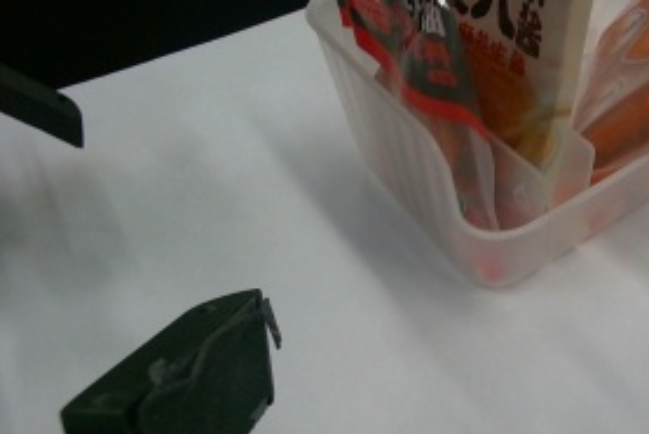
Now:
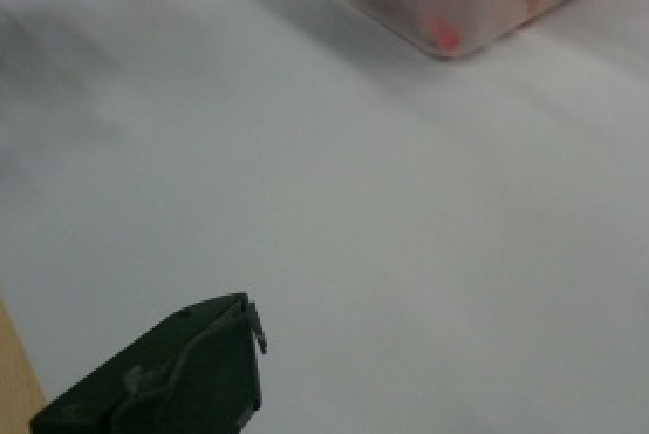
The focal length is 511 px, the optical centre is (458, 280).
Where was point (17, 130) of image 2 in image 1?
[16, 341]
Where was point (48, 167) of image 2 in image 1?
[34, 402]
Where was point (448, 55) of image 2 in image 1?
[489, 284]
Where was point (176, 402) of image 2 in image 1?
on the gripper
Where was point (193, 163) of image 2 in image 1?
hidden
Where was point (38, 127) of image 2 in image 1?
[37, 340]
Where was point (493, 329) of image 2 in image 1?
out of view
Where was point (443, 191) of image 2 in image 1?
out of view
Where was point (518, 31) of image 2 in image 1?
[578, 246]
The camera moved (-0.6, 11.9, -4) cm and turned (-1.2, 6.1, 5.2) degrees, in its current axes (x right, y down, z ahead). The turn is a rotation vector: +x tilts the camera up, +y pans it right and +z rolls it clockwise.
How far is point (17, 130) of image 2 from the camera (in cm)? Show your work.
Same point in image 1: (16, 341)
Lens distortion: small
Without the rotation = (16, 341) rotated by (1.2, -6.1, -5.2) degrees = (-79, 383)
Disparity in y = 383 − 130 = 253 px
Pixels from centre = 383 − 280 = 103 px
Depth = (focal length × move down − pixels from centre × move ahead) ÷ disparity = (511 × 11.9 − 103 × (-4)) ÷ 253 = (6080.9 − (-412)) ÷ 253 = 6492.9 ÷ 253 = 25.7 cm
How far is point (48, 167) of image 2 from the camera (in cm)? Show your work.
Same point in image 1: (34, 402)
Lens distortion: small
Without the rotation = (34, 402) rotated by (1.2, -6.1, -5.2) degrees = (-50, 447)
Disparity in y = 447 − 167 = 280 px
Pixels from centre = 447 − 280 = 167 px
Depth = (focal length × move down − pixels from centre × move ahead) ÷ disparity = (511 × 11.9 − 167 × (-4)) ÷ 280 = (6080.9 − (-668)) ÷ 280 = 6748.9 ÷ 280 = 24.1 cm
